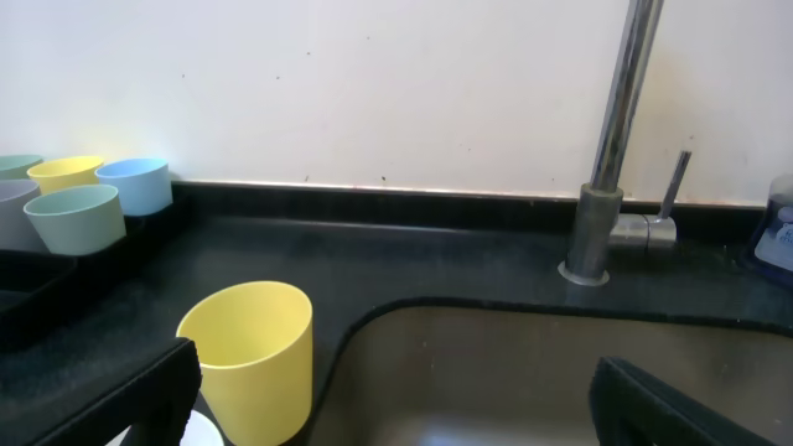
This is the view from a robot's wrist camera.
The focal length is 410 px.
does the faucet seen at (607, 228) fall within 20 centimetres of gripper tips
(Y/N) N.
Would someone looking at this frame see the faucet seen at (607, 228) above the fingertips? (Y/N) Y.
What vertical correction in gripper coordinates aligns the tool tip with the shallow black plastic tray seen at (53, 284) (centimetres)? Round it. The gripper should go 13 centimetres down.
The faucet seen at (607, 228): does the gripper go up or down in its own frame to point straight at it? The gripper should go down.
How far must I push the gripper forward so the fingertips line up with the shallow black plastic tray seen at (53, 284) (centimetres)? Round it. I'd say 20 centimetres.
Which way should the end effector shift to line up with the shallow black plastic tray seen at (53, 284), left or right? The shallow black plastic tray seen at (53, 284)? left.
